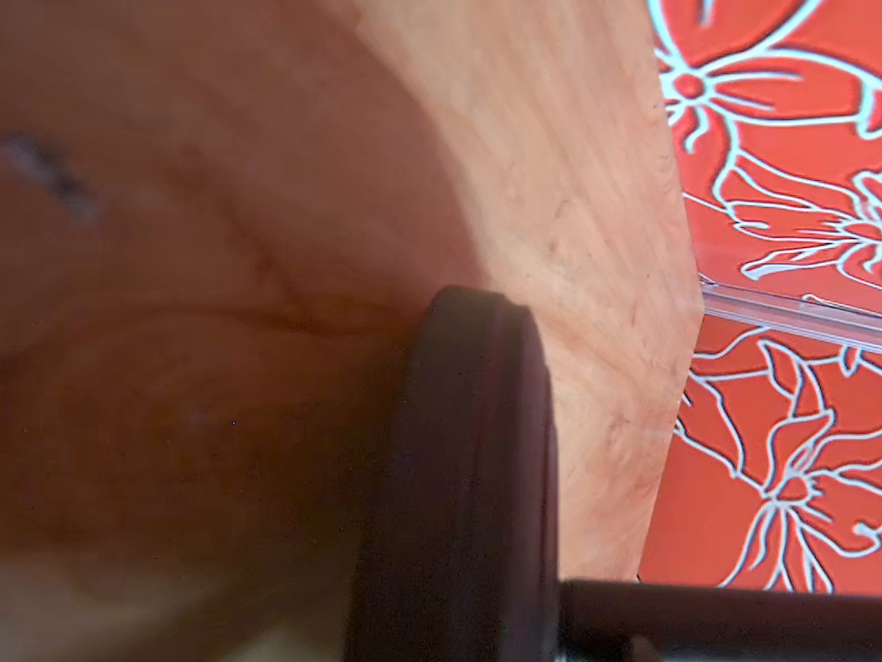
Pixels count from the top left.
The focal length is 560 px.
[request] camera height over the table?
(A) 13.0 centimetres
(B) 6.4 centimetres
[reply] B
